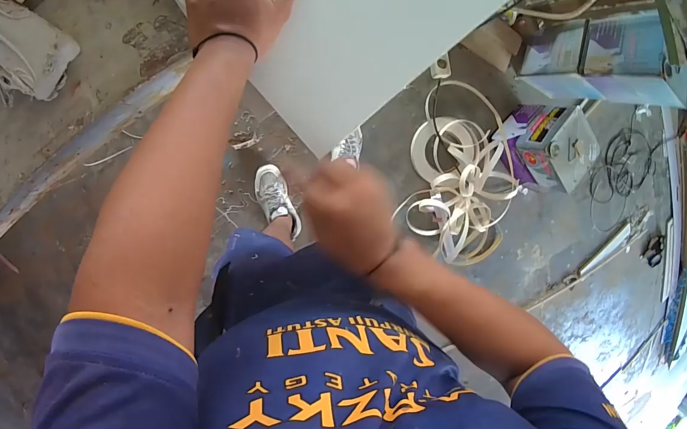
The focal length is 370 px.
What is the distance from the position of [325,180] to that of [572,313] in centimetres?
213.0

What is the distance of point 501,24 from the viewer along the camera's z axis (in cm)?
126.3

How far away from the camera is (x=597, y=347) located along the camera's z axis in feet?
6.79

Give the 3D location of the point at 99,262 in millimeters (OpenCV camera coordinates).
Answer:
(-121, 26, 156)

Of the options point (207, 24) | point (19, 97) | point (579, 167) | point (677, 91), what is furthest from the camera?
point (579, 167)

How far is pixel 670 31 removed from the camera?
492 mm

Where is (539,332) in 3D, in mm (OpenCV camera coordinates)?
(199, 124, 327)

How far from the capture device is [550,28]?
1.21 metres

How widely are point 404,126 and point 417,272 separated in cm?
105.1

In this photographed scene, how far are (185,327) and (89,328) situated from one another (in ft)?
0.20

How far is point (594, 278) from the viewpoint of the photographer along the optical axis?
180.4 centimetres

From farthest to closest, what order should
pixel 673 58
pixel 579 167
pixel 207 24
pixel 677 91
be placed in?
pixel 579 167 > pixel 677 91 > pixel 673 58 > pixel 207 24

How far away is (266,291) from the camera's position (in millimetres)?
505

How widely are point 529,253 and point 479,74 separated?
34.30 inches

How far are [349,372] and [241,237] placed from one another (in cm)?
54.7

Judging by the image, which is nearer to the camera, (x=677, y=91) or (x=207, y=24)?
(x=207, y=24)

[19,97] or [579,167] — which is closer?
[19,97]

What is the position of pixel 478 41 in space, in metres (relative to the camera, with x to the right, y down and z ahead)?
(0.536, -0.671, 1.278)

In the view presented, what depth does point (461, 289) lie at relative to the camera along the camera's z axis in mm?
348

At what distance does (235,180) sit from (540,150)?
1046 mm

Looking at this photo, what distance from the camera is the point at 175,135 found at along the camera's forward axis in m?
0.22

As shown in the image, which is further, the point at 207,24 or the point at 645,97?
the point at 645,97

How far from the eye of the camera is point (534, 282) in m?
1.67
